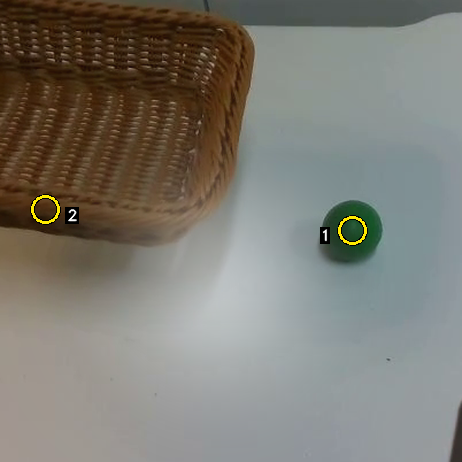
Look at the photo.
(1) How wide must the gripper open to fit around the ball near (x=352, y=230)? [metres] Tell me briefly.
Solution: The real-world width of the ball near (x=352, y=230) is close to 0.042 metres.
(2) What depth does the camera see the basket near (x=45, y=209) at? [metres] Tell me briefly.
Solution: The estimated depth of the basket near (x=45, y=209) from the camera is 0.436 metres.
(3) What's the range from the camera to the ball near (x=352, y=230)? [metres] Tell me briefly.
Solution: The range from the camera to the ball near (x=352, y=230) is 0.496 metres.
